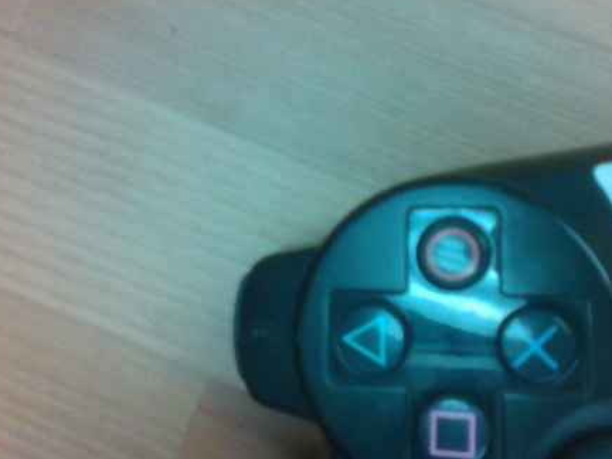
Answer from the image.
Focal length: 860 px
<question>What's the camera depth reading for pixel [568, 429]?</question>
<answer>Roughly 116 millimetres.</answer>
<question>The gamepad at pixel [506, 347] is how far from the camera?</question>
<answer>Roughly 117 millimetres.</answer>
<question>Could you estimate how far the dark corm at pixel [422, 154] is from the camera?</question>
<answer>I'd need a view that shows the dark corm, and this one doesn't.</answer>
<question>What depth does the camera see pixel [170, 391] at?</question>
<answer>Roughly 168 millimetres.</answer>
